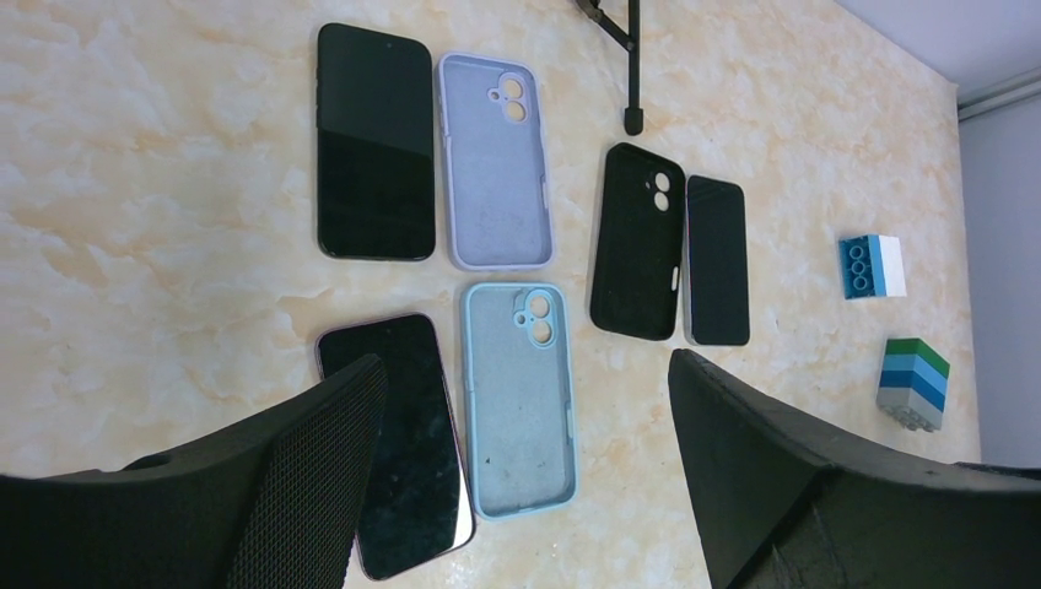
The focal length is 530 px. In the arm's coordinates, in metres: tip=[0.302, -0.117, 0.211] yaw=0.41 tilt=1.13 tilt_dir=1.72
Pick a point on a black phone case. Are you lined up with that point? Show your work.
Black phone case: at (641, 230)
Going straight down, the gripper lands at: (374, 383)
Error right in the picture ≈ 0.201 m
Error up in the picture ≈ 0.124 m
Picture right, in the arm's axes = (cos(yaw), sin(yaw)) = (cos(0.41), sin(0.41)) = (0.917, 0.399)
Picture up, in the arm's axes = (-sin(yaw), cos(yaw)) = (-0.399, 0.917)
Move = error right × picture right + error up × picture up = 0.201 × (0.917, 0.399) + 0.124 × (-0.399, 0.917) = (0.135, 0.194) m
New position = tip + move = (0.302, -0.117) + (0.135, 0.194) = (0.437, 0.077) m
Distance to move = √(0.135² + 0.194²) = 0.236 m
Lined up (within 0.02 m)? 0.236 ≥ 0.02, so no
